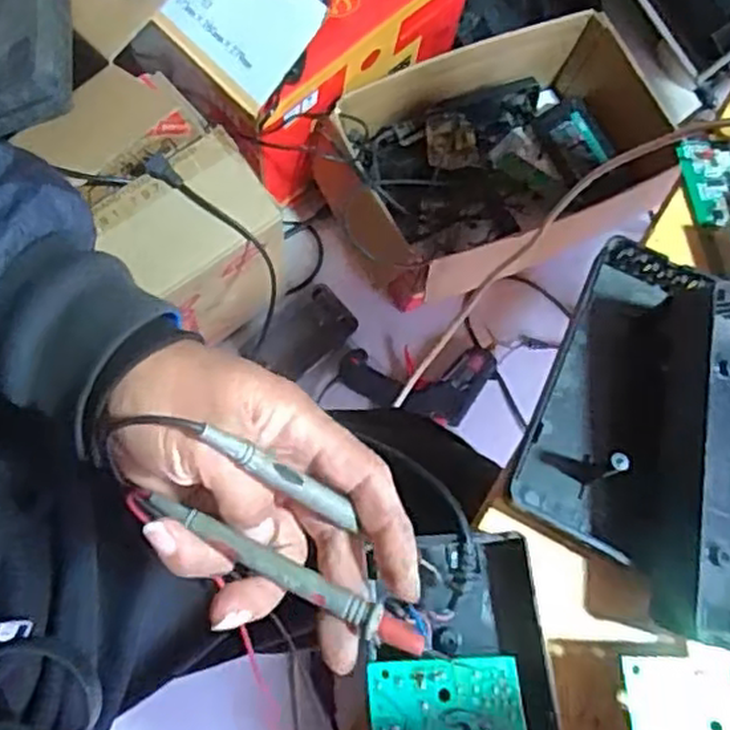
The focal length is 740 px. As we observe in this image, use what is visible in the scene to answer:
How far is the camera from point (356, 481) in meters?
0.329

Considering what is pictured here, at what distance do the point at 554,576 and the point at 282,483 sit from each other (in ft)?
0.612

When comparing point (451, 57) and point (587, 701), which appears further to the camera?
point (451, 57)

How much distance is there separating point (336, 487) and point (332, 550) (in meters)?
0.030

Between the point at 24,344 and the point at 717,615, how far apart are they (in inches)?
14.02

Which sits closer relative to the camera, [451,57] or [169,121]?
[169,121]

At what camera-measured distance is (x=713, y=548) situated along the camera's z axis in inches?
16.41

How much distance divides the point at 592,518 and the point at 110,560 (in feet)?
0.963

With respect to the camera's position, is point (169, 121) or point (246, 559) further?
point (169, 121)

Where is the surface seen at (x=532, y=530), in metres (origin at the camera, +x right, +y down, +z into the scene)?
(0.086, 0.081, 0.434)

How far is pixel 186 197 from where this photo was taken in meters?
0.704

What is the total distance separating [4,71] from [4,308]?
0.502m

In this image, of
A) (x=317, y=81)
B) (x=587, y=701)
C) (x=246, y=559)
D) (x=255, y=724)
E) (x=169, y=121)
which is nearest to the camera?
(x=246, y=559)

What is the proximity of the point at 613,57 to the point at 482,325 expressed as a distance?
40.1 centimetres

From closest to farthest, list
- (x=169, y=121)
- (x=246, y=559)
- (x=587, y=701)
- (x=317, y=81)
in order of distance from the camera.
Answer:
(x=246, y=559) < (x=587, y=701) < (x=169, y=121) < (x=317, y=81)

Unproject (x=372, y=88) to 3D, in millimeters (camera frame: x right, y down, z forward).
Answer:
(8, -357, 899)

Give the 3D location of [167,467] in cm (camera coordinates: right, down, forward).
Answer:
(-8.1, 3.8, 30.5)

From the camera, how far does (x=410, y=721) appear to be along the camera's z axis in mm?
375

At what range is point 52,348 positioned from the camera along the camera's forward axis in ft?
1.044

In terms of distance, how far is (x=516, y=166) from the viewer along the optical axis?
1.049 metres

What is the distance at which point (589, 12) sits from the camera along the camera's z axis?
930 mm

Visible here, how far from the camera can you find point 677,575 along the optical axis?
1.374 feet

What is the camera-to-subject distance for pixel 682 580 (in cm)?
41.7
